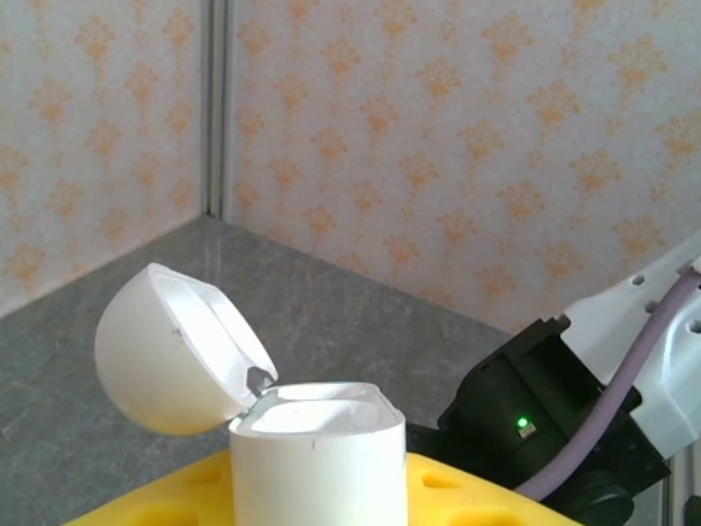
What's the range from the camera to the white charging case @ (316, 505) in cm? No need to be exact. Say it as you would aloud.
six centimetres
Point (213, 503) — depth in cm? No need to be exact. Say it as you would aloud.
seven centimetres
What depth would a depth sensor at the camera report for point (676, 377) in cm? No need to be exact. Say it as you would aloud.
twenty-two centimetres
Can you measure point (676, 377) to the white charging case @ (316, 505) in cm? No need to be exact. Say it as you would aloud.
twenty-one centimetres
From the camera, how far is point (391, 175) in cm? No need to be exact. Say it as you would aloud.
eighty centimetres
